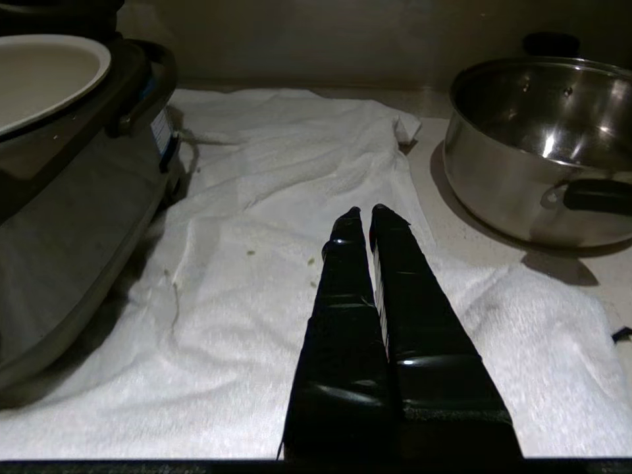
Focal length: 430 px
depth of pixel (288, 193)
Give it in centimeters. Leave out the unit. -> 49.3
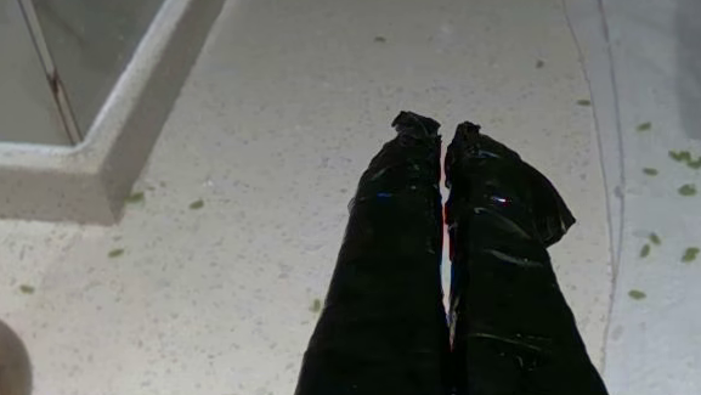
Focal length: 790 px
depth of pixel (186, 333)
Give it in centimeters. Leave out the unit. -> 38.6
